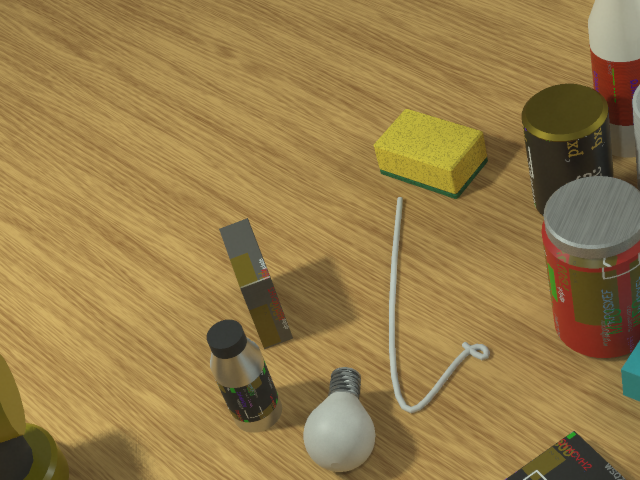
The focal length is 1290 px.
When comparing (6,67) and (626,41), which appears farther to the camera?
(6,67)

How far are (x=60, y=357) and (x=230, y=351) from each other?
0.245 m

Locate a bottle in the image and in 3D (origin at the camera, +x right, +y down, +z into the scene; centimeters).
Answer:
[243, 377], at (-6.1, 11.0, 102.8)

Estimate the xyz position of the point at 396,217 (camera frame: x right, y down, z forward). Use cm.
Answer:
(7.2, -2.1, 121.1)

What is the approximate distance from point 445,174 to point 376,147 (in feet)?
0.256

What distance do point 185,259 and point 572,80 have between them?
42.8 centimetres

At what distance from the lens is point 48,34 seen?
1.567 metres

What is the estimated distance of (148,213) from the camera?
1300 millimetres

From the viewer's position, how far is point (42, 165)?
4.567 feet

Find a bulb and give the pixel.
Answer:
(340, 425)

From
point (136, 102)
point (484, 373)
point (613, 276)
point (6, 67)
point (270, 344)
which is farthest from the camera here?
point (6, 67)

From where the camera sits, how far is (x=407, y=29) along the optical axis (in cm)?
141.6

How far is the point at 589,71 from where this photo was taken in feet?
4.269

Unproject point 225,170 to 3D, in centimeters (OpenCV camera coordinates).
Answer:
(-9.7, -7.1, 131.9)

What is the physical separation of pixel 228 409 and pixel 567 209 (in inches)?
13.27

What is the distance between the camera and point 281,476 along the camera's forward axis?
3.420 ft

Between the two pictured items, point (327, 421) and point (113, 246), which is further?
point (113, 246)

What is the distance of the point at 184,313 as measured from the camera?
1192 millimetres

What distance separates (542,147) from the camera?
110.1cm
